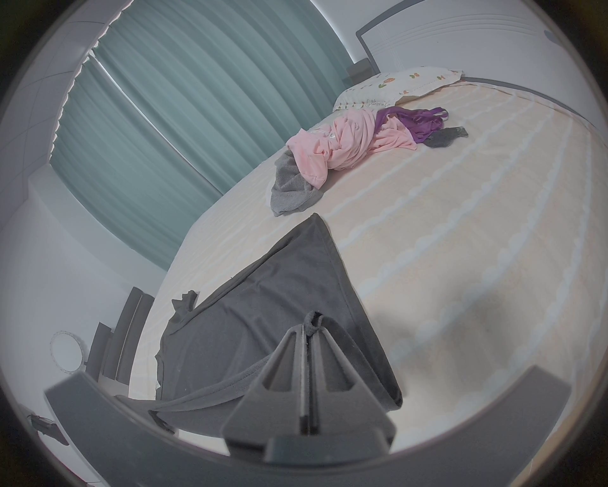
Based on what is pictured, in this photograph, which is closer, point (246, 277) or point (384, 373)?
point (384, 373)

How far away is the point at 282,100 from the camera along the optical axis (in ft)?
3.50

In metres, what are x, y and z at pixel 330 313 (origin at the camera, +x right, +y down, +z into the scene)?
(0.031, 0.080, 0.180)

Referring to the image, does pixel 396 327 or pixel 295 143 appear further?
pixel 295 143

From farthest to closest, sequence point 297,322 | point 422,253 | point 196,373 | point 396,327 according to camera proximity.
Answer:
point 196,373 → point 297,322 → point 422,253 → point 396,327

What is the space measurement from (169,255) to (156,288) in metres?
0.53

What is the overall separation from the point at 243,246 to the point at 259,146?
4.063 ft

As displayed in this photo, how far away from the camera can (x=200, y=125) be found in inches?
41.33

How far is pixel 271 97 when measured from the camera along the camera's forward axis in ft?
3.40

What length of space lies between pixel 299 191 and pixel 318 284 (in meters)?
0.22

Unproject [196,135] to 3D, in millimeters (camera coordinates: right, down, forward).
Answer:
(-924, -931, 1097)

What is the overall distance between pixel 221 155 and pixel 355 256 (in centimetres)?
154.7

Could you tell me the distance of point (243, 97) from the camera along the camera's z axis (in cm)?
98.7

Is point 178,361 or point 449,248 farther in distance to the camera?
point 178,361

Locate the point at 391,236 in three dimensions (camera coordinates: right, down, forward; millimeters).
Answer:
(114, -9, 196)

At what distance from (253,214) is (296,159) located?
25.4cm

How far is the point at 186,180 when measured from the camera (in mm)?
1343

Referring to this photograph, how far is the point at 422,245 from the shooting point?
164 millimetres

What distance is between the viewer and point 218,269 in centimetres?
41.9

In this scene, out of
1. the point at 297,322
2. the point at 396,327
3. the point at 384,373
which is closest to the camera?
the point at 384,373

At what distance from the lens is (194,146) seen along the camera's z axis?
1.16 m

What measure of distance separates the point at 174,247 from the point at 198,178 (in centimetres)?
110.4

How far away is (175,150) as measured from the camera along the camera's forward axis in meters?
1.14
